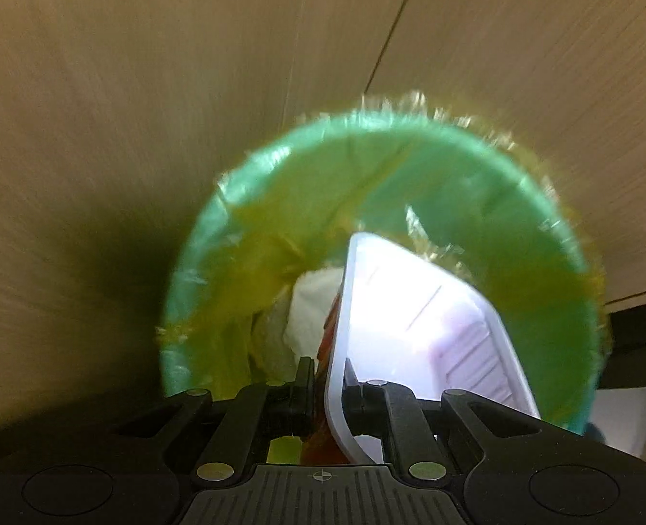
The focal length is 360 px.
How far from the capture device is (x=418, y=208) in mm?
313

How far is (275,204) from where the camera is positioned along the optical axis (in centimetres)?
24.3

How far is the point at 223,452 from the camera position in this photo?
0.07 metres

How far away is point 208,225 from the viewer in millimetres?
196

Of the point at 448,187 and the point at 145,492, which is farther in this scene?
the point at 448,187

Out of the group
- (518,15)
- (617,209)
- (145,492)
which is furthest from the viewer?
(617,209)

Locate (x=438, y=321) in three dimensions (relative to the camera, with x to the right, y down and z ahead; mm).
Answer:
(76, 38, 225)

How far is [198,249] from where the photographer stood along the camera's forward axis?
7.51 inches

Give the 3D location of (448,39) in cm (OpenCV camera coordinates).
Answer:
(8.4, -15.1, 19.9)

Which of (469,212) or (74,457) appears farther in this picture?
(469,212)

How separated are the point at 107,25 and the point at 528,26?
8.59 inches

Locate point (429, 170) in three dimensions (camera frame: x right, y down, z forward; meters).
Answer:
(0.085, -0.074, 0.274)

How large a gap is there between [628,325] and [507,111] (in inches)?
12.84

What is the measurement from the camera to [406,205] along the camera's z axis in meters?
0.31

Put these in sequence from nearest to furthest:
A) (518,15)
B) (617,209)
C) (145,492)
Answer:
(145,492)
(518,15)
(617,209)

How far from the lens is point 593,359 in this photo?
22.2 centimetres

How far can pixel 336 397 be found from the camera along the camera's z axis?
0.10 meters

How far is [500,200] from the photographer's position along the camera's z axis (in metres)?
0.26

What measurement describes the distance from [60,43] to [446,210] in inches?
11.64

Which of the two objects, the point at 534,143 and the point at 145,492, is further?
the point at 534,143

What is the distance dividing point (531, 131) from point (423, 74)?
91 millimetres

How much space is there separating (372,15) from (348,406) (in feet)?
0.78

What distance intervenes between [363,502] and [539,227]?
0.871 ft
